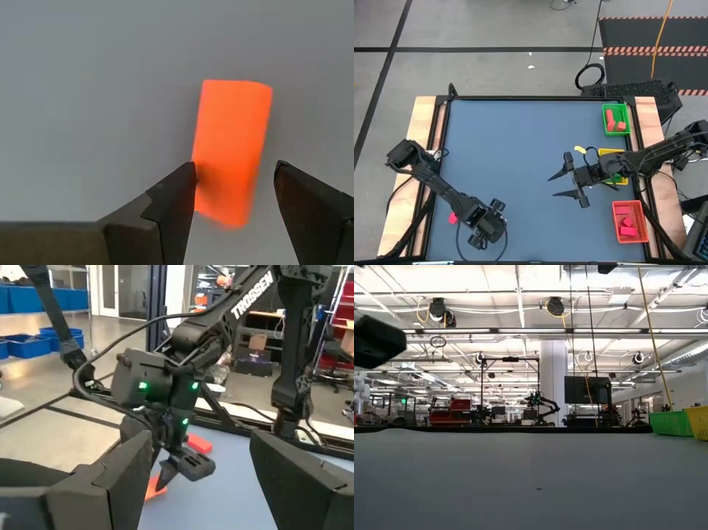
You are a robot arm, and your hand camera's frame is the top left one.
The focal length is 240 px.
How far off is the bright red-orange rectangular block at [228, 151] from whoever took this picture?
A. 10.1 cm B. 19.1 cm C. 36.0 cm
A
Exercise: find the lateral displacement from the fingertips to the bright red-orange rectangular block at [228, 151]. I need it in cm.
Left: 0.3 cm.
how far up or down should you move the gripper, in its own frame, to line up on the bright red-orange rectangular block at [228, 151] (cm)?
Up: 1.4 cm.
